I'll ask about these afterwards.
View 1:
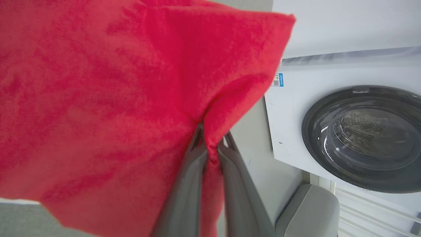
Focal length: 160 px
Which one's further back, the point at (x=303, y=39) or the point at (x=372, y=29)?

The point at (x=303, y=39).

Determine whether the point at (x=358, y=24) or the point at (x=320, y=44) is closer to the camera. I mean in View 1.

The point at (x=358, y=24).

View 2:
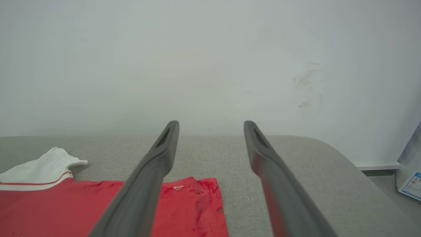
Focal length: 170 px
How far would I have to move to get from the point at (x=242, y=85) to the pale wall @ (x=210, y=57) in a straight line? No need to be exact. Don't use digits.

Six inches.

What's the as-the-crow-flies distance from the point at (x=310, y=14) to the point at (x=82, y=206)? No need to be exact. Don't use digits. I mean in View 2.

Twenty-eight inches.

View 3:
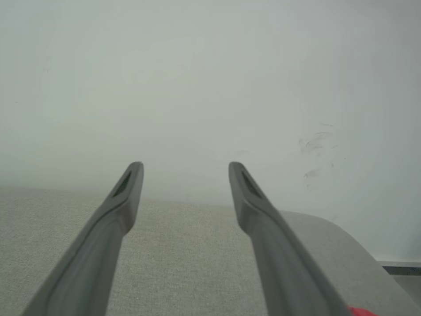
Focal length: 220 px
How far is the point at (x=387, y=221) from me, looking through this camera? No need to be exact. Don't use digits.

Twenty-nine inches.

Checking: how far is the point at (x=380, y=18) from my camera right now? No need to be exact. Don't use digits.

Twenty-one inches.

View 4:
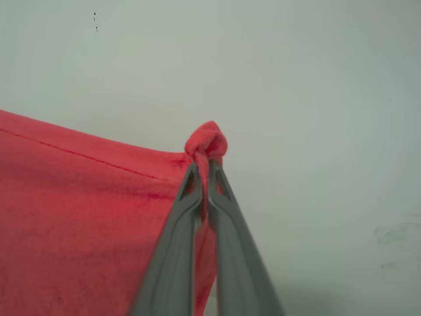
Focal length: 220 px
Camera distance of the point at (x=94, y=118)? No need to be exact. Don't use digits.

Nineteen inches.

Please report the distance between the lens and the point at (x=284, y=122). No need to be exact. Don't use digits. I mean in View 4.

Sixteen inches.

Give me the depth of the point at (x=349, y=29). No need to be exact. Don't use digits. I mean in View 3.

Twenty-one inches.

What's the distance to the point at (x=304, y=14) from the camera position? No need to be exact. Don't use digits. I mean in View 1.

Twenty-three inches.

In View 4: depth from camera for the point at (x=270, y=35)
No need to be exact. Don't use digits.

Fourteen inches.

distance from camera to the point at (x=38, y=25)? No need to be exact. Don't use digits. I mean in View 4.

Seventeen inches.

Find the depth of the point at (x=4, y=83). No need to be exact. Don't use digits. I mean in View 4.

Twenty inches.

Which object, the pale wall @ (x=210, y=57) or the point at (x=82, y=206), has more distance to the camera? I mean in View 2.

The pale wall @ (x=210, y=57).

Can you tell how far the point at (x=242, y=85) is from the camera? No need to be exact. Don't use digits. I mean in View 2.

Twenty-two inches.

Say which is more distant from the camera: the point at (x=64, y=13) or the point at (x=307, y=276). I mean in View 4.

The point at (x=307, y=276).

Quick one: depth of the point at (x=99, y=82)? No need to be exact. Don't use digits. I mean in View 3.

Twenty-one inches.

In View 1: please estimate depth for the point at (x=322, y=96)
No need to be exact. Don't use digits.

Twenty-three inches.

